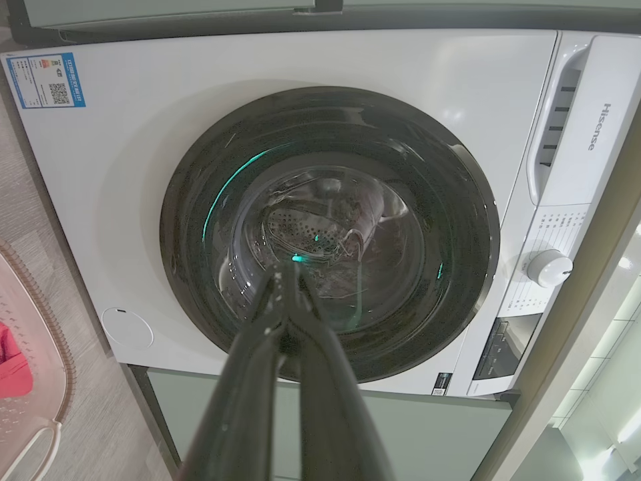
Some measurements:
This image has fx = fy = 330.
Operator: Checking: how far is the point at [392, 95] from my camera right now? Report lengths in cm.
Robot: around 38.5 centimetres
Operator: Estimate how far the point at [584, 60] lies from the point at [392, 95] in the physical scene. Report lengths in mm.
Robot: around 209 millimetres
